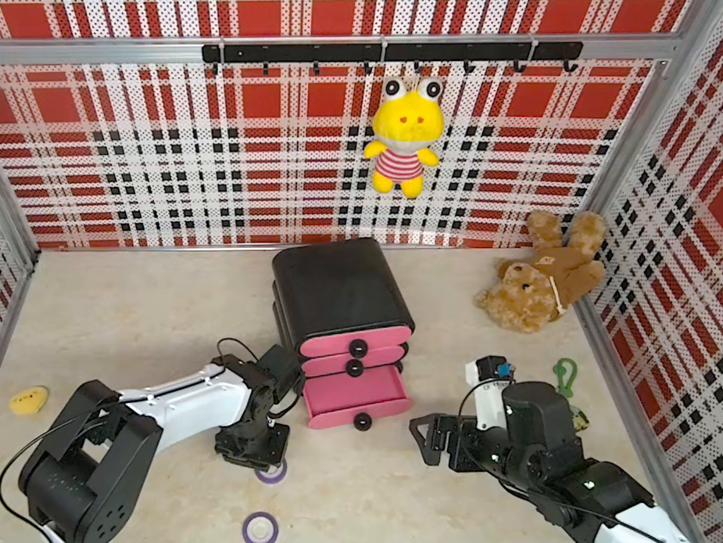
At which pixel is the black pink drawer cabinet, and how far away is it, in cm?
(345, 316), 92.4 cm
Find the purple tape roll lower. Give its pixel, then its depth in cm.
(260, 529), 86.6 cm
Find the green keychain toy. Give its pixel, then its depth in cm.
(566, 368), 104.6 cm
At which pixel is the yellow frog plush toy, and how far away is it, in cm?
(406, 126), 93.7 cm
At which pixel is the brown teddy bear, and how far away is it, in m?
(524, 295), 1.044 m
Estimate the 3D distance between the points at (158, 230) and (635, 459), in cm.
100.6
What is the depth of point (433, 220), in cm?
124.8
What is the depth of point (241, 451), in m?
0.810
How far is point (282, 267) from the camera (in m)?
1.002
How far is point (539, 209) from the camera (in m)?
1.201
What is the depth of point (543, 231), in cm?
117.8
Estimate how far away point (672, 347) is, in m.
0.972
